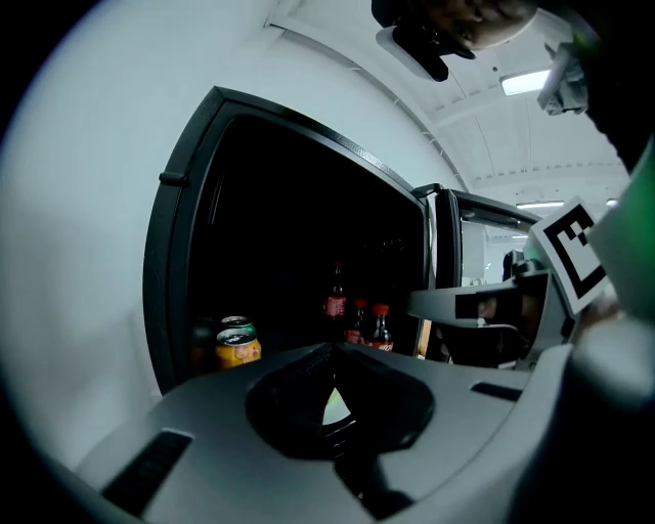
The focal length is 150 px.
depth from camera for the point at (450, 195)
~21.3 centimetres
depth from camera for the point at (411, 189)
~25.1 centimetres
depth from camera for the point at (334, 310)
~35.6 centimetres
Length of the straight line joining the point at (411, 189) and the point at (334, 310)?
~30.6 centimetres
